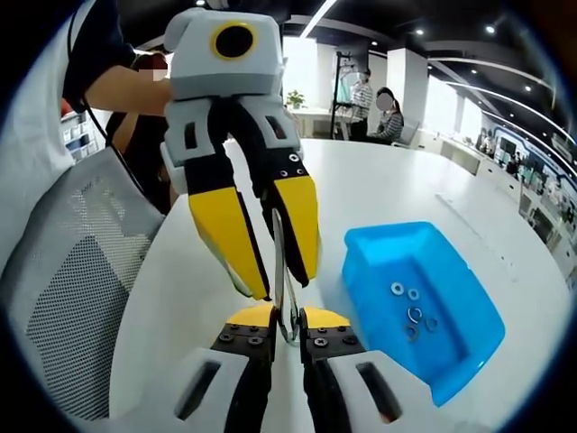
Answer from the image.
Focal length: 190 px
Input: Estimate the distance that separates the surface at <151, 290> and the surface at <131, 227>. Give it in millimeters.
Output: Straight line: 119 mm.
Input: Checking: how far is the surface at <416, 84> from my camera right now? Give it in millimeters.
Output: About 2531 mm.
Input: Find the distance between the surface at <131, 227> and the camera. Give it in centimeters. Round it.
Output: About 21 cm from the camera.
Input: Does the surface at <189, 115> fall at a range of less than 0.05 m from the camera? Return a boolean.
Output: False
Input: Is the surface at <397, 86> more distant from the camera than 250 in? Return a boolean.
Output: False
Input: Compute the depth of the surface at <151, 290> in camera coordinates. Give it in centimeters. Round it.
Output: 16 cm from the camera.
